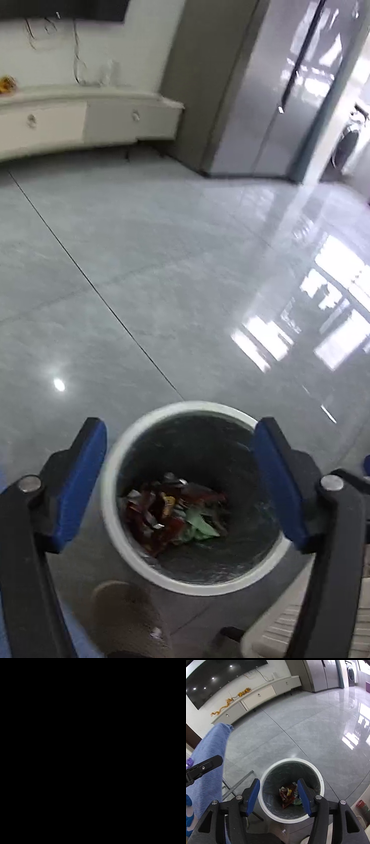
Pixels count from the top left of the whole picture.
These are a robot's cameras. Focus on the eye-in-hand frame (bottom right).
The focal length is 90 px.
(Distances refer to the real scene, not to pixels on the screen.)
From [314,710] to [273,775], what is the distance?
0.963 meters

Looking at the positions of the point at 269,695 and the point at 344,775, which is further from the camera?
the point at 269,695

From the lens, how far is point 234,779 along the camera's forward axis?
75.0 cm

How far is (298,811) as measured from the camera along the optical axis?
0.960 ft

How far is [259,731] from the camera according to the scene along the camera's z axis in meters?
1.042

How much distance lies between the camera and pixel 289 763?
1.174 feet

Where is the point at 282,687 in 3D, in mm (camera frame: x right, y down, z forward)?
(77, -1187, 1266)

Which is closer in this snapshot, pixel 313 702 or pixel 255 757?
pixel 255 757

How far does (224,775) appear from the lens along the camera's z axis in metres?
0.827

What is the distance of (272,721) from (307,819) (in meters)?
1.081

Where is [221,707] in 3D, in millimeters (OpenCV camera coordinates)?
(-1075, -874, 1236)

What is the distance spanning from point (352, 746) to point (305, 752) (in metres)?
0.415

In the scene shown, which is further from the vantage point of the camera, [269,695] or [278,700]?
[278,700]

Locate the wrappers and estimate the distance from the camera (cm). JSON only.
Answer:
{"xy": [289, 793], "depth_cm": 38.4}

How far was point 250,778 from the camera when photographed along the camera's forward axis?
2.259 ft

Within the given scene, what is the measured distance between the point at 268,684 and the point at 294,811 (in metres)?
1.664

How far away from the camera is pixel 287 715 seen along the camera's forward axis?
3.397 feet

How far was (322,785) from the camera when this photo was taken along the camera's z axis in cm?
24.8
